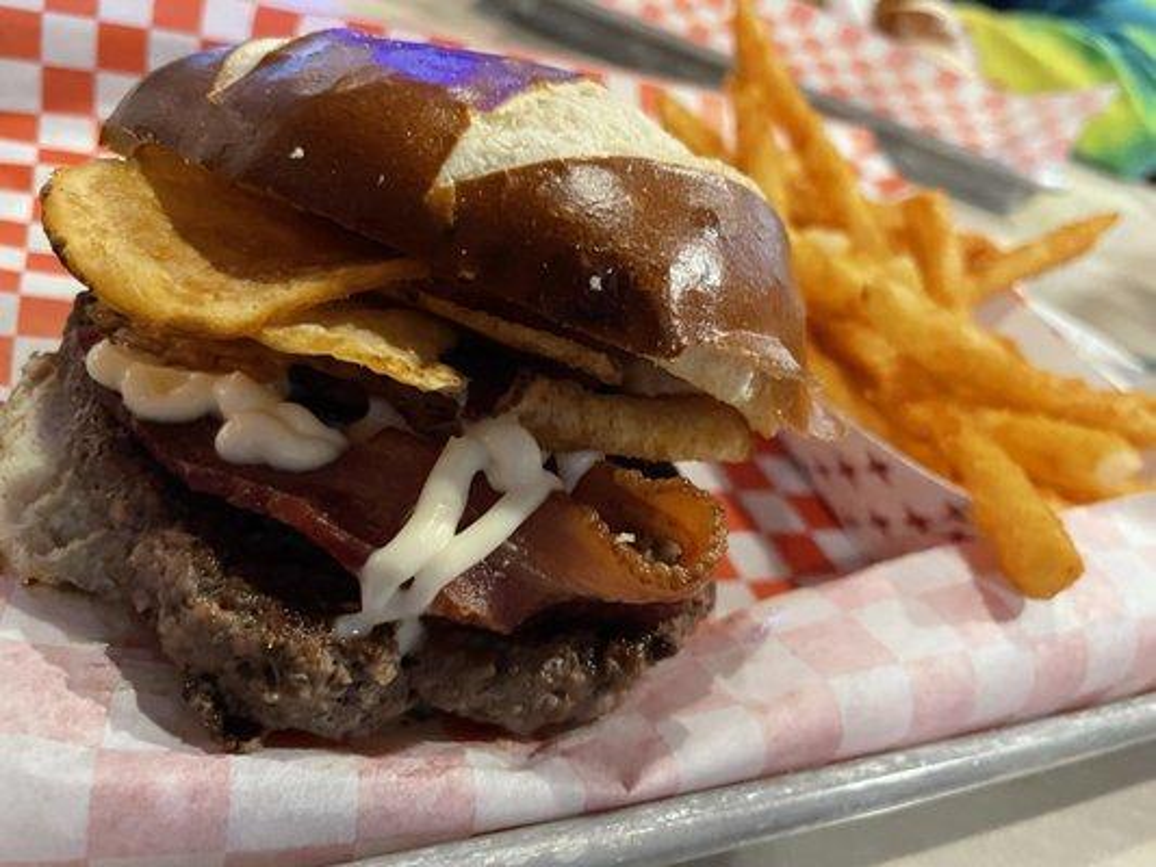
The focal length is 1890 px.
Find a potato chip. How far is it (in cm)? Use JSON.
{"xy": [200, 248], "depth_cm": 29.6}
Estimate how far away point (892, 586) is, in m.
0.371
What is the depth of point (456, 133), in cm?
29.3
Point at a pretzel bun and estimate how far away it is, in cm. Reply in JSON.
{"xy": [502, 193], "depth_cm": 29.0}
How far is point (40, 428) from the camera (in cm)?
31.7
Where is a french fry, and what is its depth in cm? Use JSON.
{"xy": [1007, 508], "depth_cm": 36.6}
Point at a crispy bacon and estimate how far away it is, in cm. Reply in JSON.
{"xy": [504, 575], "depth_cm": 29.6}
